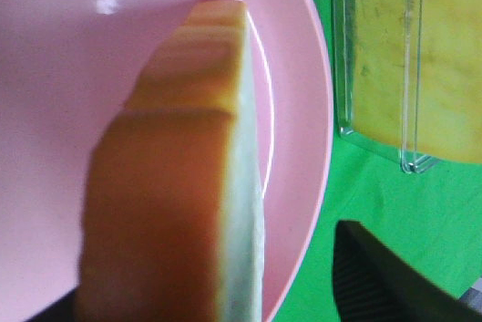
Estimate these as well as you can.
- Vertically, in the gripper's view, how far is the plate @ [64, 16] from the jaws' center line? Answer in millimeters. Answer in JSON. Count up as positive.
- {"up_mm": 57}
- how far do the fingers have to go forward to get to the cheese @ [456, 117]
Answer in millimeters. Answer in JSON.
- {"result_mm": 82}
- The bread slice @ [169, 295] right of the gripper? Answer in JSON.
- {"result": false}
- Relative to the gripper, how far over to the left or right is the cheese @ [456, 117]? Answer in millimeters. Answer in JSON. Count right as positive.
- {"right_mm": 91}
- Would lining up on the plate mean heading right? Answer in JSON.
- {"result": false}
- In the wrist image, what vertical offset does the cheese @ [456, 117] have from the end effector's pointing axis? Answer in millimeters. Answer in JSON. Positive means up.
- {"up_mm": 11}
- Please estimate how far the plate lies ahead of the gripper tips along its pointing axis. Answer in millimeters. Answer in JSON.
- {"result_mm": 43}
